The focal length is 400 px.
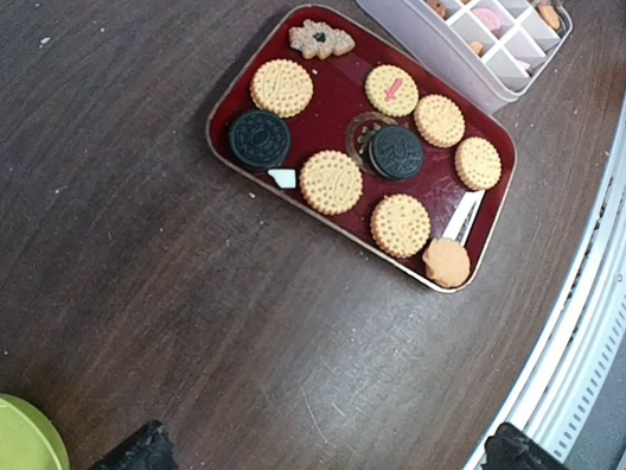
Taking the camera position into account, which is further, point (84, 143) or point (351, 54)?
point (351, 54)

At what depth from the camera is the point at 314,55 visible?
12.20 inches

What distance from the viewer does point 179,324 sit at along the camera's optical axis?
10.60 inches

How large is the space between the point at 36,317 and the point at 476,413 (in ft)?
1.217

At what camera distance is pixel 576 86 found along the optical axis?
1.298 ft

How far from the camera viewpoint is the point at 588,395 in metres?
0.341

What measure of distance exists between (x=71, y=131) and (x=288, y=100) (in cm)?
17.3

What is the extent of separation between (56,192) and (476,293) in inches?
13.86

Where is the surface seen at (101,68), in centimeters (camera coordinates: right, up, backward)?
(-17.4, 13.7, -27.8)

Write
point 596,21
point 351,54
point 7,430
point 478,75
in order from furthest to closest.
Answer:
point 596,21, point 351,54, point 478,75, point 7,430

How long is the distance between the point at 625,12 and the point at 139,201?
783 mm

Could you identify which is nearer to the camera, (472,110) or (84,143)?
(84,143)

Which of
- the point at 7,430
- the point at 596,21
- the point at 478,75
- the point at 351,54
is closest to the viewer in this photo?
the point at 7,430

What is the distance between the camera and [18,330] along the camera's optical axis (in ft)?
0.787

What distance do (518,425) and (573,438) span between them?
0.092 meters

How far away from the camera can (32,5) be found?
26.8 cm

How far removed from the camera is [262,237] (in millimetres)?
290

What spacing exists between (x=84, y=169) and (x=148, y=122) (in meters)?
0.061

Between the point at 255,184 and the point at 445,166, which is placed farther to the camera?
the point at 445,166

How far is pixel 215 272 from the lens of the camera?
11.02 inches

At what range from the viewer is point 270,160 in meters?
0.284

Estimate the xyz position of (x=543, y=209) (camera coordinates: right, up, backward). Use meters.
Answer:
(0.231, 0.027, -0.354)

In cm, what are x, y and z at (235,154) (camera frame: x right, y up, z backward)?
(-5.6, 5.8, -28.0)
